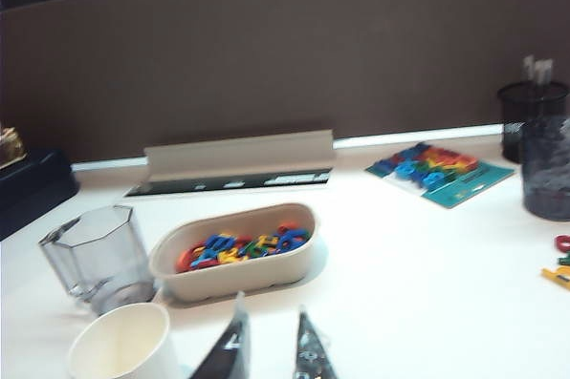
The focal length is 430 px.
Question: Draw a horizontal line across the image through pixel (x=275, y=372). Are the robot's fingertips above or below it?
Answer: above

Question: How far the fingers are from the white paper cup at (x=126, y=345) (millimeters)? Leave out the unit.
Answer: 311

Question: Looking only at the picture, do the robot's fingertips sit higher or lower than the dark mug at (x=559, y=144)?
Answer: lower

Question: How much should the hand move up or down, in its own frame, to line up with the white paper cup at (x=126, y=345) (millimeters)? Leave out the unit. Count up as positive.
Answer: -233

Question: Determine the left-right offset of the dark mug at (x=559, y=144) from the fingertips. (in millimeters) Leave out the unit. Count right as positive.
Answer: +255

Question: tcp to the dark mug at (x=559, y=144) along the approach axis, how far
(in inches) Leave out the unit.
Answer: 12.8

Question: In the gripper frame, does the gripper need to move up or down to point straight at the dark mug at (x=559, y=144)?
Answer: down

